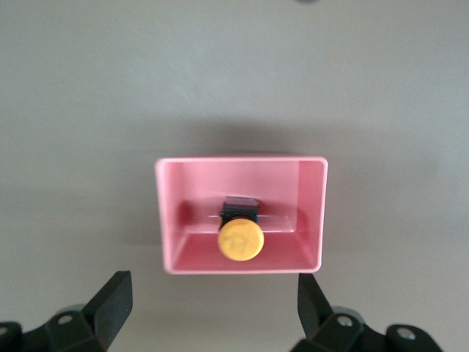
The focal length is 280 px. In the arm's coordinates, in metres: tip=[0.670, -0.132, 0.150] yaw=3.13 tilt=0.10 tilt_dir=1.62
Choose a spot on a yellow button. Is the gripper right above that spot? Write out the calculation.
Yellow button: at (239, 239)
Spot straight below the gripper: (222, 226)
Error right in the image ≈ 0.014 m
Error up in the image ≈ -0.009 m
Image right, in the arm's axes = (cos(yaw), sin(yaw)) = (cos(3.13), sin(3.13)) = (-1.000, 0.012)
Image up, in the arm's axes = (-sin(yaw), cos(yaw)) = (-0.012, -1.000)
Move = error right × image right + error up × image up = 0.014 × (-1.000, 0.012) + (-0.009) × (-0.012, -1.000) = (-0.014, 0.009) m
Target = tip + move = (0.670, -0.132) + (-0.014, 0.009) = (0.656, -0.123) m
Length of the move = √((-0.014)² + 0.009²) = 0.017 m
Lined up (within 0.02 m)? 0.017 < 0.02, so yes
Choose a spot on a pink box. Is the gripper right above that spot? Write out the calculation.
Pink box: at (167, 221)
Spot straight below the gripper: (222, 226)
Error right in the image ≈ -0.050 m
Error up in the image ≈ 0.000 m
Image right, in the arm's axes = (cos(yaw), sin(yaw)) = (cos(3.13), sin(3.13)) = (-1.000, 0.012)
Image up, in the arm's axes = (-sin(yaw), cos(yaw)) = (-0.012, -1.000)
Move = error right × image right + error up × image up = -0.050 × (-1.000, 0.012) + 0.000 × (-0.012, -1.000) = (0.050, -0.001) m
Target = tip + move = (0.670, -0.132) + (0.050, -0.001) = (0.720, -0.133) m
Length of the move = √(0.050² + (-0.001)²) = 0.050 m
Lined up (within 0.02 m)? 0.050 ≥ 0.02, so no
